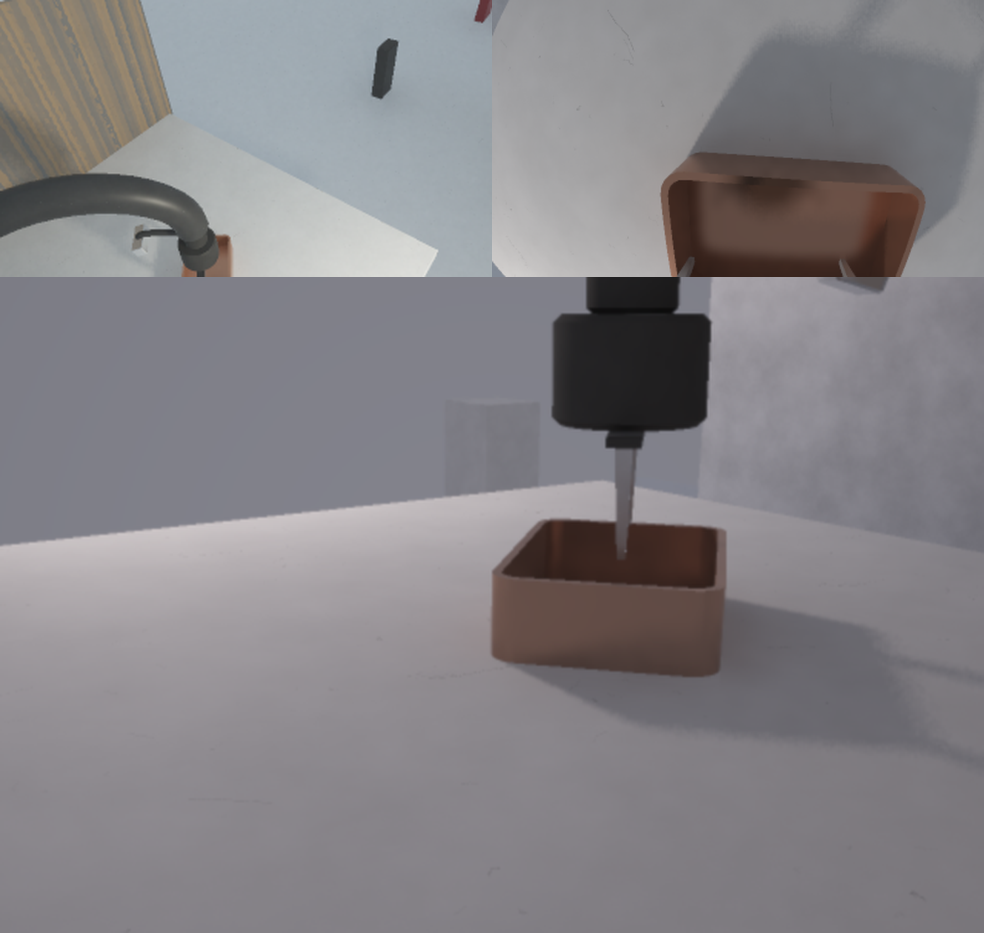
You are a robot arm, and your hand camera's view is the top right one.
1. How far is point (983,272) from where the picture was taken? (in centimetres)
17.8
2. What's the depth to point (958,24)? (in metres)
0.141
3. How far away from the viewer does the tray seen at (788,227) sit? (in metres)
0.188
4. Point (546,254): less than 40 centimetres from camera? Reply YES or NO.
YES.
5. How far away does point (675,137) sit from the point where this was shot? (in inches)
7.4
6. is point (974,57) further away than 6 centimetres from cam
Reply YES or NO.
YES.
